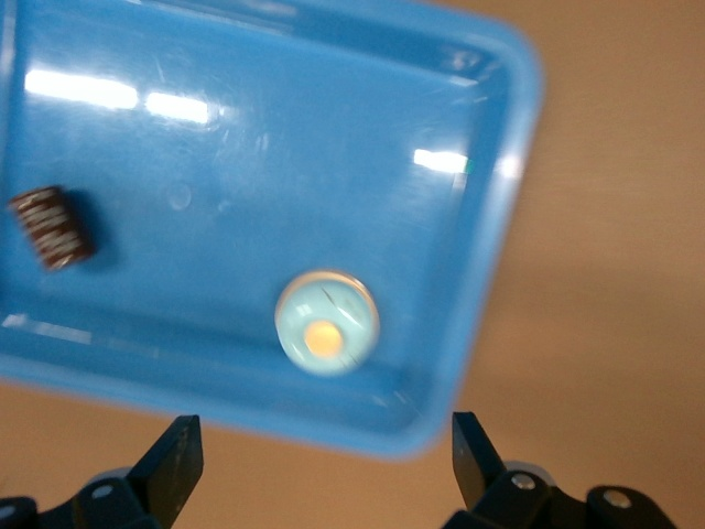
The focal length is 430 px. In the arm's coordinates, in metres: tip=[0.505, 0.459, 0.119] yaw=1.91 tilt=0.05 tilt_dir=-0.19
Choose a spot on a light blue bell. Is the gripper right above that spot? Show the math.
Light blue bell: pixel (327, 322)
Going straight down, the gripper lands at: (338, 350)
Gap right in the image ≈ -0.005 m
Gap up in the image ≈ 0.015 m
Image right, in the arm's axes = (cos(yaw), sin(yaw)) = (cos(1.91), sin(1.91)) = (-0.333, 0.943)
Image up, in the arm's axes = (-sin(yaw), cos(yaw)) = (-0.943, -0.333)
Move = gap right × image right + gap up × image up = -0.005 × (-0.333, 0.943) + 0.015 × (-0.943, -0.333) = (-0.012, -0.010) m
New position = tip + move = (0.505, 0.459) + (-0.012, -0.010) = (0.493, 0.449) m
Length of the move = √((-0.012)² + (-0.010)²) = 0.016 m
Lined up (within 0.02 m)? 0.016 < 0.02, so yes
